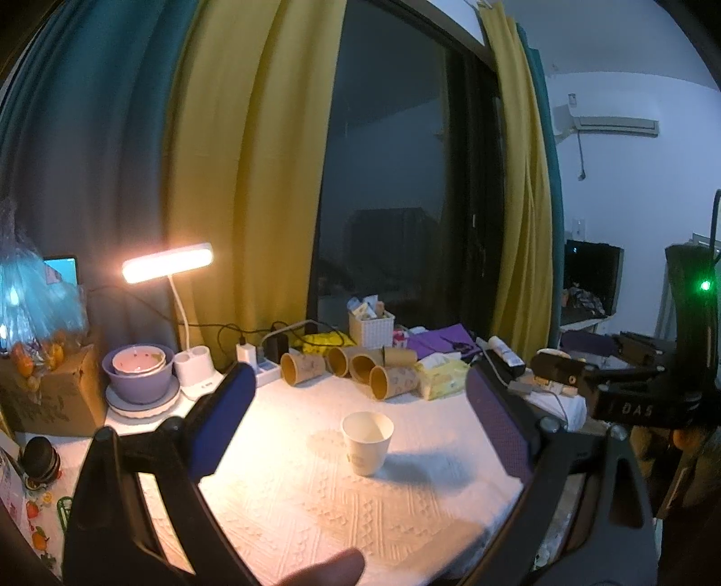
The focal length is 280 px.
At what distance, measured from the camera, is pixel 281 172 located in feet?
1.790

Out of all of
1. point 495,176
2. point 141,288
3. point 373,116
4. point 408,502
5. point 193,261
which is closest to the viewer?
point 408,502

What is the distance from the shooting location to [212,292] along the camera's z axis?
543mm

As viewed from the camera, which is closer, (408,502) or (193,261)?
(408,502)

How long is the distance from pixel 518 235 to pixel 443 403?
0.920 meters

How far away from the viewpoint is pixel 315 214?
2.013 feet

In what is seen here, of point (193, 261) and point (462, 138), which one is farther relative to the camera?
point (462, 138)

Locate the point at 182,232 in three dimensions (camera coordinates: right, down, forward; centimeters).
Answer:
(-34.4, -11.4, 45.0)

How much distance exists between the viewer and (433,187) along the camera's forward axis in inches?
47.48

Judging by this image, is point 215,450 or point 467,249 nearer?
point 215,450

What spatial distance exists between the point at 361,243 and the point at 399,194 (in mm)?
282

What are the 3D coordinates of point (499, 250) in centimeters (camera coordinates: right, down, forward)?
(65.0, -19.0, 115.3)

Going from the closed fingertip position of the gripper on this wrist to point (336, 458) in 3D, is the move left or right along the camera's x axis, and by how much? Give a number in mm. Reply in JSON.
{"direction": "left", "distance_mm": 34}

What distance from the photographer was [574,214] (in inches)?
61.90

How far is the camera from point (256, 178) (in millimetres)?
521

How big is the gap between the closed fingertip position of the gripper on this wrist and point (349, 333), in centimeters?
68.3

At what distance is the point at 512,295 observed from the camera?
114.1 cm

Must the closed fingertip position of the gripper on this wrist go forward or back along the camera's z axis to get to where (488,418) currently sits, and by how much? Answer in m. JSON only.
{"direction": "back", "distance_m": 0.043}

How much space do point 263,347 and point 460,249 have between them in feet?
3.402

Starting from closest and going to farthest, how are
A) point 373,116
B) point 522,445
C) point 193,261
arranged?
point 522,445 → point 193,261 → point 373,116

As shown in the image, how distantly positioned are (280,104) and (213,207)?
0.269 metres

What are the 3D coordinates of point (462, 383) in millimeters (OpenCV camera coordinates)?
(227, 203, 553)

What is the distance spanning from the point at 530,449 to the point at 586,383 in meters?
0.107

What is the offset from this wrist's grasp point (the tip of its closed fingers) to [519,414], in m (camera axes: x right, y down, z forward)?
(0.054, 0.006, -0.057)

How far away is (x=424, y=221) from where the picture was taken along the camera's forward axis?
120.1 centimetres

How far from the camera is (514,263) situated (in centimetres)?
111.4

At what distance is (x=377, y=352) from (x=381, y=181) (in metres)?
0.692
